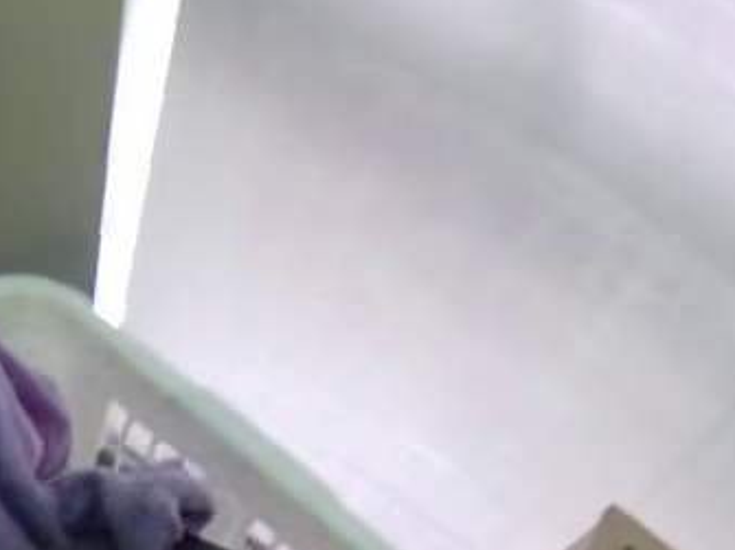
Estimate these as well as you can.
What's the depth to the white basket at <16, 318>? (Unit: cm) 44.0cm
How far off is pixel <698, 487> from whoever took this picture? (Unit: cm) 47.3cm
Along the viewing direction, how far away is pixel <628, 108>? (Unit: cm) 38.6cm
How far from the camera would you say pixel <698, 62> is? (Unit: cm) 35.6cm
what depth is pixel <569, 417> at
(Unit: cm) 49.8cm
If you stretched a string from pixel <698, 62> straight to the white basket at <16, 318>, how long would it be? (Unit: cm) 42.8cm
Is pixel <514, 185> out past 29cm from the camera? yep
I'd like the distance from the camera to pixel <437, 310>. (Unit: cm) 50.6cm
